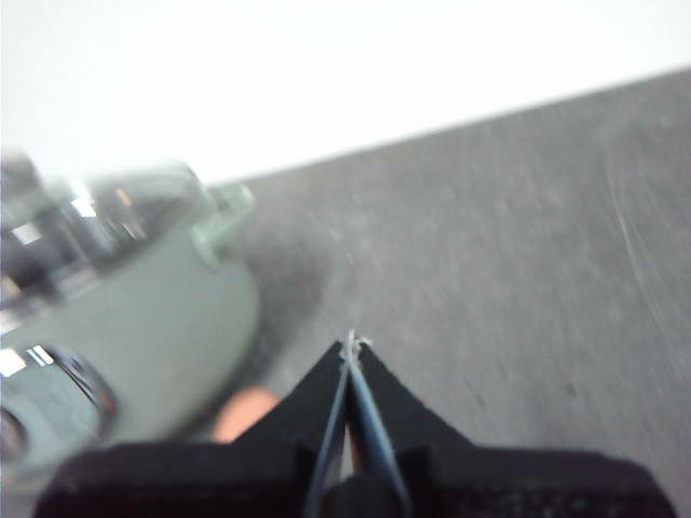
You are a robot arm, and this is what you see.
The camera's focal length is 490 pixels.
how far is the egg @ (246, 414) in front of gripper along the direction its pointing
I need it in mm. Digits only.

121

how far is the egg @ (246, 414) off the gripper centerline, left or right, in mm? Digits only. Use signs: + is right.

-63

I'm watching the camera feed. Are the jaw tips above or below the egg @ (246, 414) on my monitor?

above

